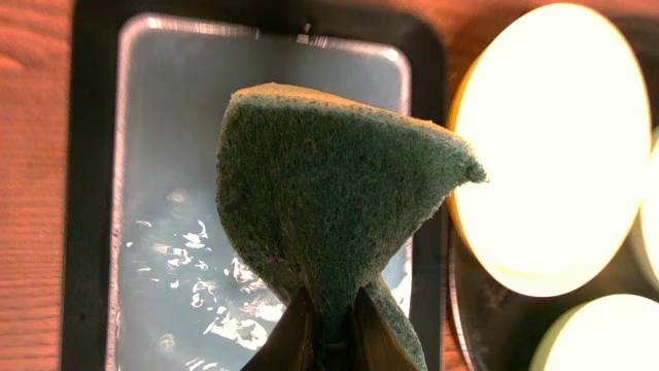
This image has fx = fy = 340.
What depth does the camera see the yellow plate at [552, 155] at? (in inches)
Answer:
That's 9.4 inches.
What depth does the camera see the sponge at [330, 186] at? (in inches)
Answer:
That's 3.2 inches.
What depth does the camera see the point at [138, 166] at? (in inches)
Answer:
That's 7.2 inches.
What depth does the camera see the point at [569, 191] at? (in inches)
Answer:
That's 9.6 inches.
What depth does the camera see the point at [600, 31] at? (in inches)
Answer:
That's 8.7 inches.
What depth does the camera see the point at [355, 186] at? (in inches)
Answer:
That's 3.2 inches.
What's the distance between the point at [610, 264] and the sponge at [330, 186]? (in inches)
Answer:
Around 11.5 inches.
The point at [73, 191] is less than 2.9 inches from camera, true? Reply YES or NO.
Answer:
NO.
